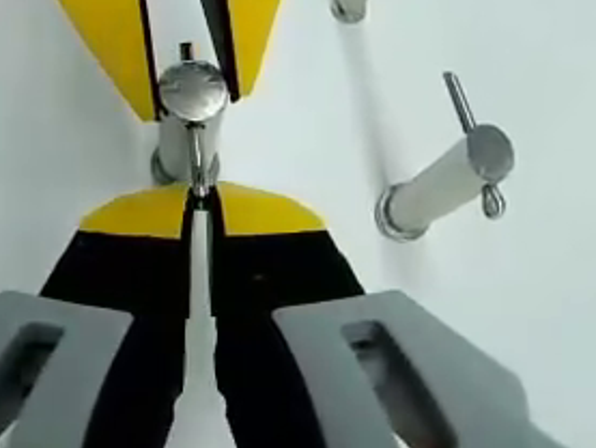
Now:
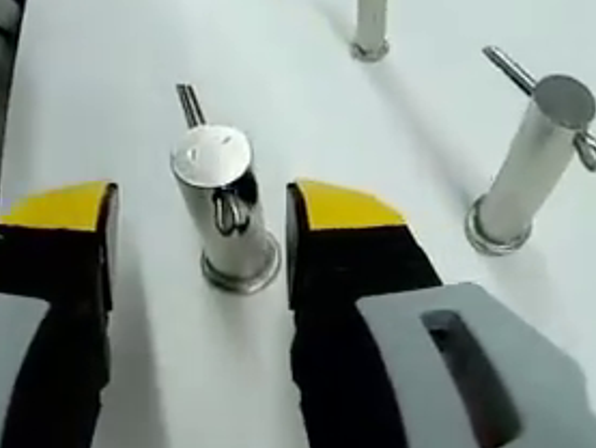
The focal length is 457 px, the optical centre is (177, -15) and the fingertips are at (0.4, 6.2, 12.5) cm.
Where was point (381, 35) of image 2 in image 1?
[363, 1]
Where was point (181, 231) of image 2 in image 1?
[143, 127]
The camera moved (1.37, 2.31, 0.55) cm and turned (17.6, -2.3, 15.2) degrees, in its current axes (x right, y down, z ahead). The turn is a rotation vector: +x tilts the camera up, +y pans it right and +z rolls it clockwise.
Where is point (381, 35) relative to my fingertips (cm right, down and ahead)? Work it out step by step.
Same point in image 1: (363, 1)
Lens distortion: too large to triangulate
Depth by eye ≈ 19.3 cm
Right of the camera ≈ 9.3 cm
Down from the camera ≈ 2.3 cm
From the fingertips = (right, down, depth) − fingertips = (9.3, 2.3, 19.3) − (0.4, 6.2, 12.5) = (8.9, -3.9, 6.8) cm
Would closing now pinch that exact spot? no
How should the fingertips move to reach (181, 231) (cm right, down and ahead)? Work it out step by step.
Same point in image 1: (143, 127)
Lens distortion: too large to triangulate
Depth by eye ≈ 14.7 cm
Right of the camera ≈ 0.1 cm
Down from the camera ≈ 8.8 cm
From the fingertips = (right, down, depth) − fingertips = (0.1, 8.8, 14.7) − (0.4, 6.2, 12.5) = (-0.3, 2.6, 2.2) cm
Would closing now pinch that exact spot? no
